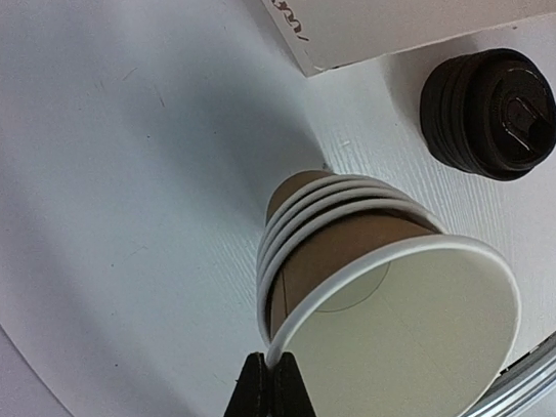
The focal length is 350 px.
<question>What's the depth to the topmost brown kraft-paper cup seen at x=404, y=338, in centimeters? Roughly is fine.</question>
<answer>approx. 14 centimeters</answer>
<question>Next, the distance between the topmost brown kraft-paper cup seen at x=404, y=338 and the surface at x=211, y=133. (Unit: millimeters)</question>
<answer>approx. 177 millimeters</answer>
